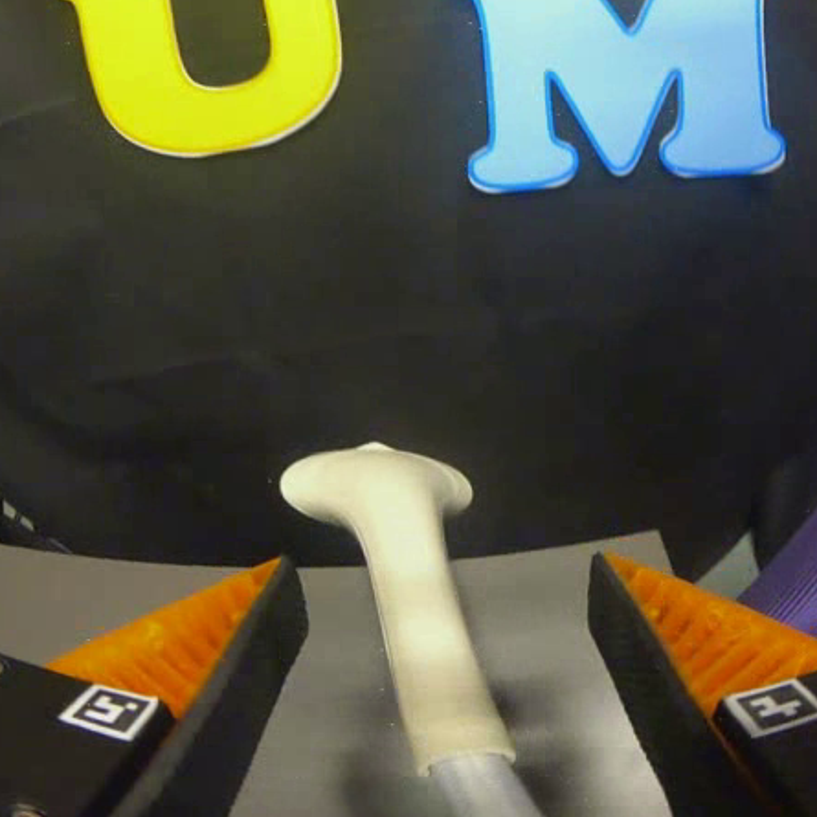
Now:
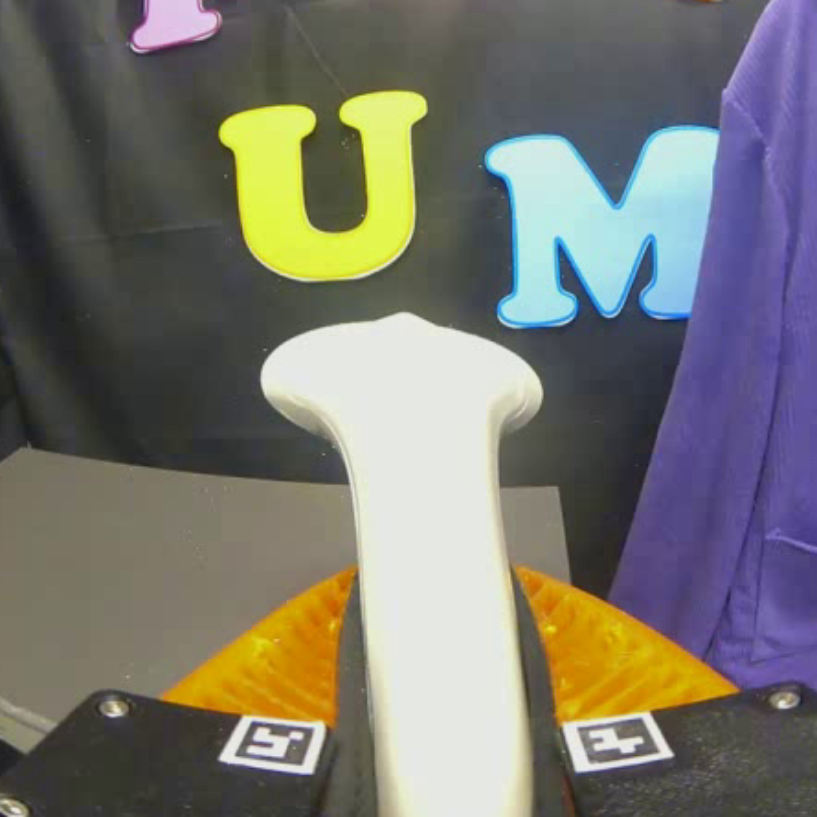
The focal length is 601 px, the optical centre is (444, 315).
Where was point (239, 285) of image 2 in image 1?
[105, 178]
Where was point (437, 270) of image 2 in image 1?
[380, 124]
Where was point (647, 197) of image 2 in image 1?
[670, 20]
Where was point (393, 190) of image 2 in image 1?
[307, 19]
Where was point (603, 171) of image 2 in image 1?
out of view
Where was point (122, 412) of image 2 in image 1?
[4, 365]
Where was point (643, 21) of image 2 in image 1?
out of view
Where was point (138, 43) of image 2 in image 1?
out of view
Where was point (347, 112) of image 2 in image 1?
out of view
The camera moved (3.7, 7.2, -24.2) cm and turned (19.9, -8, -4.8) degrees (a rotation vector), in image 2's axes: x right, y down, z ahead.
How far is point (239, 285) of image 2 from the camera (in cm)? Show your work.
Same point in image 1: (105, 178)
Lens distortion: too large to triangulate
Estimated depth ~ 90.4 cm
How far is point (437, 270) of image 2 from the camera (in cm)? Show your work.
Same point in image 1: (380, 124)
Lens distortion: too large to triangulate
Estimated depth ~ 91.2 cm
